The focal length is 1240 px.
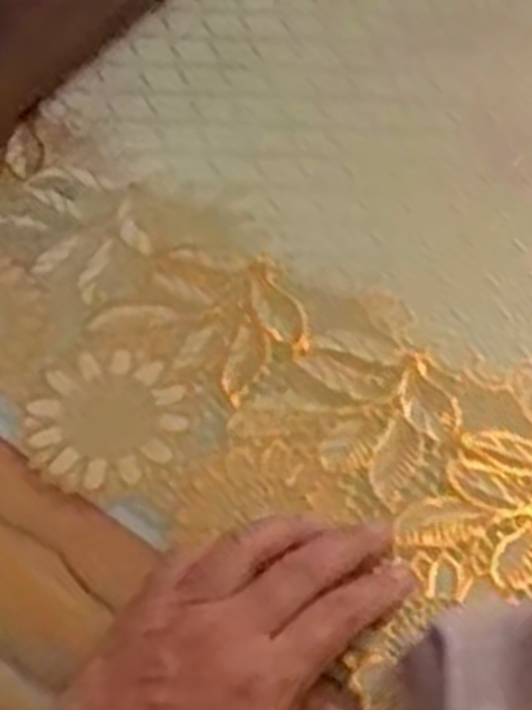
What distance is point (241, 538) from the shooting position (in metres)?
0.480

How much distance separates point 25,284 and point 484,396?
0.726ft

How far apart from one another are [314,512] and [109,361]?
12.0 cm

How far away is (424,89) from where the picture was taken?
26.32 inches

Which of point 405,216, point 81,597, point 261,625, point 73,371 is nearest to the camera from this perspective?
point 261,625

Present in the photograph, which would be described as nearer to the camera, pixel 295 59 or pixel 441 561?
pixel 441 561

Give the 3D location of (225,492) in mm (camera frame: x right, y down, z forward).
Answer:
(-17, 59, 529)

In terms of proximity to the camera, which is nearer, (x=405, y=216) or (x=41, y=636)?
(x=41, y=636)

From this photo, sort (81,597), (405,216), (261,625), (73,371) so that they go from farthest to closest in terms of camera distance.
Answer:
(405,216), (73,371), (81,597), (261,625)

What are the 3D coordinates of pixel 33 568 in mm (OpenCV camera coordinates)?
(-96, 89, 515)

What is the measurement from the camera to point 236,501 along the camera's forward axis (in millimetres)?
525

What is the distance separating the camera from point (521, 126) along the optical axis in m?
0.647

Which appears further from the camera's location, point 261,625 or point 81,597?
point 81,597

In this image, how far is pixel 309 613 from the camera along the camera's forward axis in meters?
0.465

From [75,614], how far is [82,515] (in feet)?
0.152

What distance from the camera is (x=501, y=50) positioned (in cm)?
68.5

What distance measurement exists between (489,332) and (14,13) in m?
0.270

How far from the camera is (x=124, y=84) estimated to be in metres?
0.647

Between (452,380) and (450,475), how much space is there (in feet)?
0.163

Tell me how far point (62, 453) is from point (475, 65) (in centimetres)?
31.8

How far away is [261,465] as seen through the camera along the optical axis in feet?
1.757

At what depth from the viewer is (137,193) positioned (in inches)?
24.53

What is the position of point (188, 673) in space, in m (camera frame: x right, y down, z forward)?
(-0.028, 0.115, 0.444)
